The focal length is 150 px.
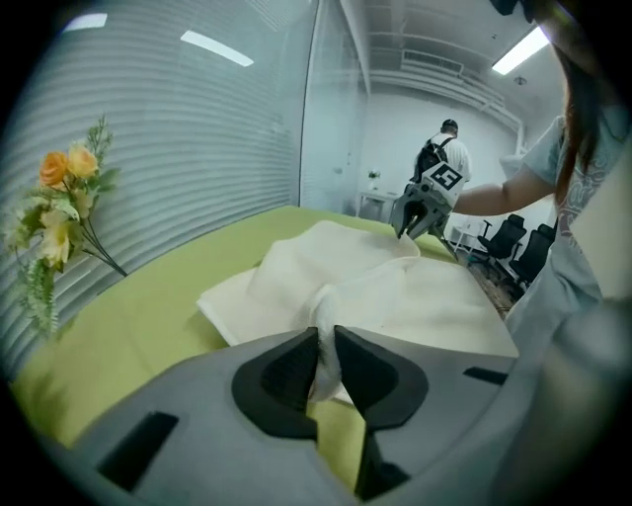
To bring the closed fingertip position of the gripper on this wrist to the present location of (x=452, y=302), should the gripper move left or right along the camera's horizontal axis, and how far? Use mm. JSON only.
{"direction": "right", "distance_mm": 183}

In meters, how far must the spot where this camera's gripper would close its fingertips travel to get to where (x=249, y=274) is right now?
0.124

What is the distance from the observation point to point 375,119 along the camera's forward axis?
6.202ft

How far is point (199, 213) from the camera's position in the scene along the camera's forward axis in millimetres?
307

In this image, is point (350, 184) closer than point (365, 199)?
Yes

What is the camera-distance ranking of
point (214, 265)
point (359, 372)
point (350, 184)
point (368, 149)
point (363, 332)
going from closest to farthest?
point (359, 372)
point (363, 332)
point (214, 265)
point (350, 184)
point (368, 149)

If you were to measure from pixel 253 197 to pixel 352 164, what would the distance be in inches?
64.04

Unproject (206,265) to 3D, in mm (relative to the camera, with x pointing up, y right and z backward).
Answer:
(-21, -186, -210)

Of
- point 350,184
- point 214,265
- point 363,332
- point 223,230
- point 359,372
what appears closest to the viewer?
point 359,372

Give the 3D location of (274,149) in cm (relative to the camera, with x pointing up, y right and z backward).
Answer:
(37.8, -16.9, -46.9)

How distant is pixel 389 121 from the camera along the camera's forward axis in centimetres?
184.1

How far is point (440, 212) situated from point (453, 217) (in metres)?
3.200

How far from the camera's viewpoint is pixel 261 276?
17.6 cm

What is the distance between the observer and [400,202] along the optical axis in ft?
0.924

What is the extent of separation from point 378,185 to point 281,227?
7.671ft

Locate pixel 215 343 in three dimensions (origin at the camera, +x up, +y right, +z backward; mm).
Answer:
(-86, -99, -111)

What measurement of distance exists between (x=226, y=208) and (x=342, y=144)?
1.205m

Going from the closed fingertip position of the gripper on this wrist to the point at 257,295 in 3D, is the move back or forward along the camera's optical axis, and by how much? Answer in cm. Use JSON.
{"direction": "forward", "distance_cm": 4.6}

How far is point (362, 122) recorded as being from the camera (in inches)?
67.52

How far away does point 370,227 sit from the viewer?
0.441 metres

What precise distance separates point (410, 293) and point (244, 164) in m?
0.519

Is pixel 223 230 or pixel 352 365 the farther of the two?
pixel 223 230

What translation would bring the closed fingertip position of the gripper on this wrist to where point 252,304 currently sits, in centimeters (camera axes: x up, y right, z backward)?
(-0.3, -8.1, -3.7)

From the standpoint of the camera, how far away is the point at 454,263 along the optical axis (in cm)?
29.0

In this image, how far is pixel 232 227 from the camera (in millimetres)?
350

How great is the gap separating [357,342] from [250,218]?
0.439 meters

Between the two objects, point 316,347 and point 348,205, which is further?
point 348,205
